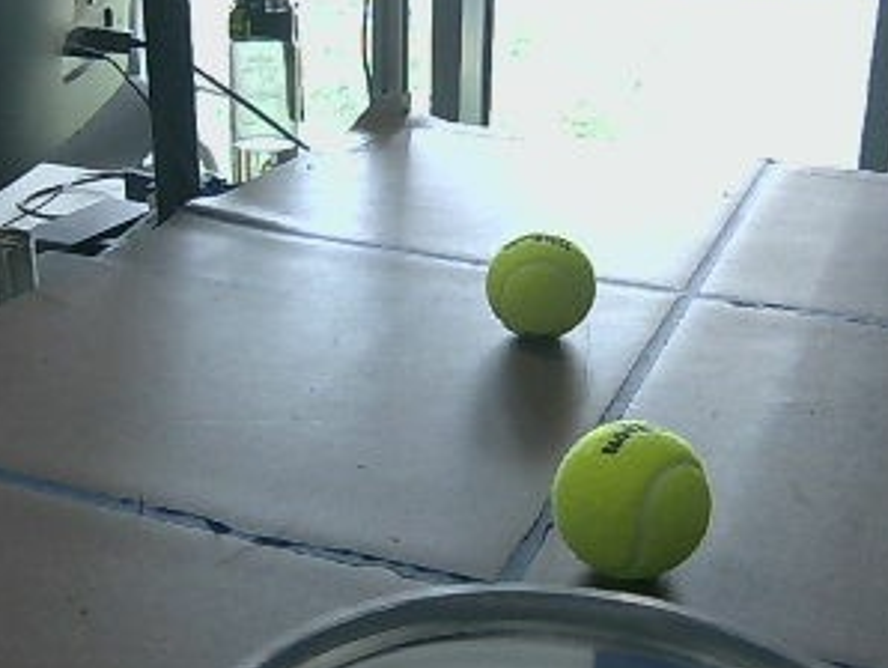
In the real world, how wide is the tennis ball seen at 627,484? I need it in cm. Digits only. 6.5
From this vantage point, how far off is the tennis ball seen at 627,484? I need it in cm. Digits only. 57.2
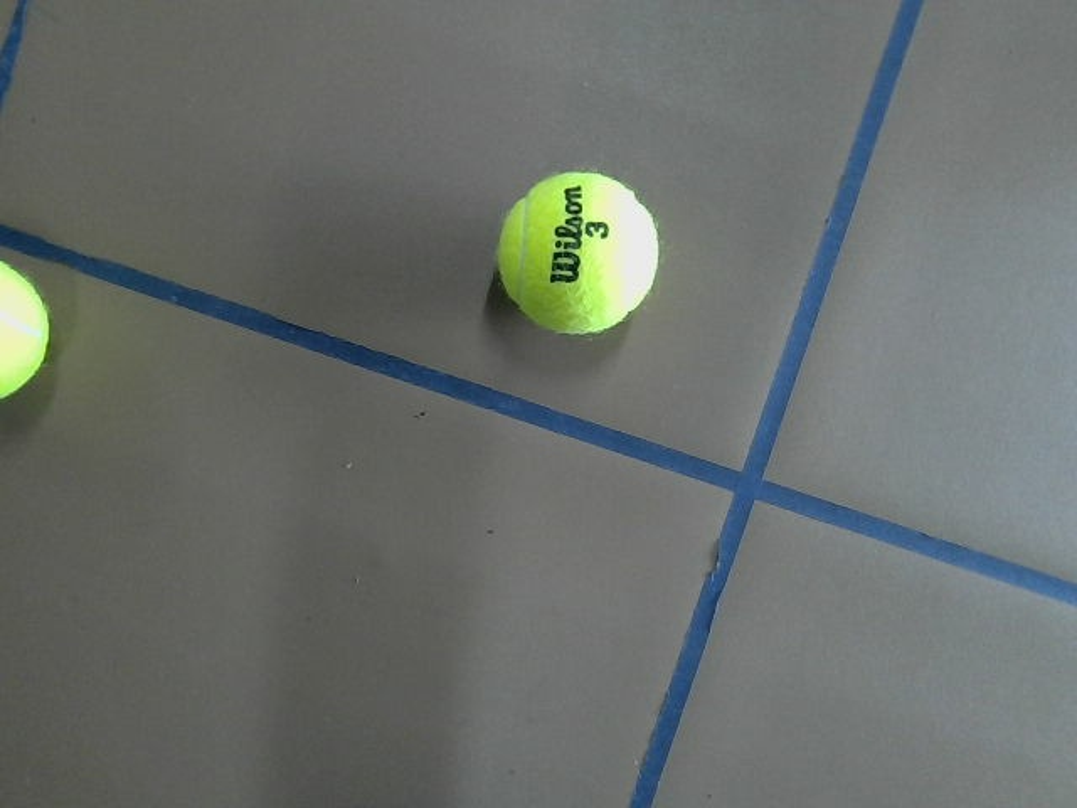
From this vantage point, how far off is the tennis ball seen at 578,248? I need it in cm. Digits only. 30.7
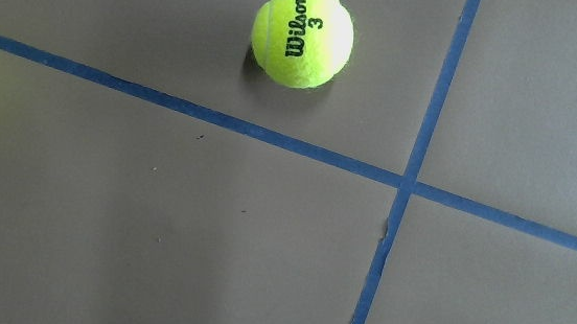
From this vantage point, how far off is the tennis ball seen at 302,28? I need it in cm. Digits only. 29.9
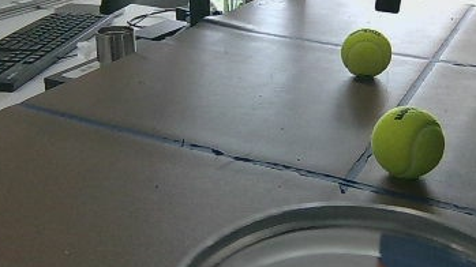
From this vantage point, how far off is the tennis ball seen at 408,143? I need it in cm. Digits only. 56.6
